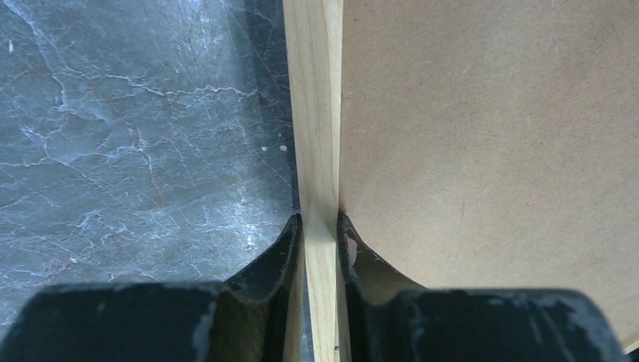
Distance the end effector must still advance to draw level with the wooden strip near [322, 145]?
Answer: 7 millimeters
